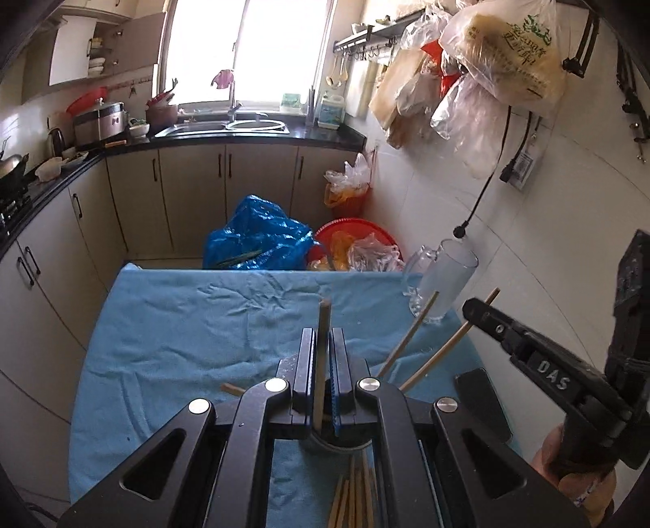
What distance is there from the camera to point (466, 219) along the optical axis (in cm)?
59.5

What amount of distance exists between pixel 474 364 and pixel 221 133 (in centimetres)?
135.0

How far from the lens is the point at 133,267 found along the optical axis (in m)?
0.42

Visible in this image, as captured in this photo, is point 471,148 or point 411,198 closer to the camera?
point 471,148

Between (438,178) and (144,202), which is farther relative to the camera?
(144,202)

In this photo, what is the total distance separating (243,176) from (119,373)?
1135mm

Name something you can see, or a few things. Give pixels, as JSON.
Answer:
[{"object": "chopstick", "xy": [324, 325]}]

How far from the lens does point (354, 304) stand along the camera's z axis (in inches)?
18.23

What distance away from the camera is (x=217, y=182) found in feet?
3.83

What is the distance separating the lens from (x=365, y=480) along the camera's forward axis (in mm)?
228

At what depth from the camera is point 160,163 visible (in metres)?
1.00

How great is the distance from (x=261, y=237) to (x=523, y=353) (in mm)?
733

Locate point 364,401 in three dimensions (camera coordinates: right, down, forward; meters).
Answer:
(0.014, 0.044, 0.075)

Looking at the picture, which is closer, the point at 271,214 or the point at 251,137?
the point at 271,214

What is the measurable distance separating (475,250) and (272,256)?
53.5 cm

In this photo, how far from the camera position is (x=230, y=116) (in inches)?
49.86

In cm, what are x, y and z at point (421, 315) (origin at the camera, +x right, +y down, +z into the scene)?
(9.1, 4.1, 21.7)

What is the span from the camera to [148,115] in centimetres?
103.5
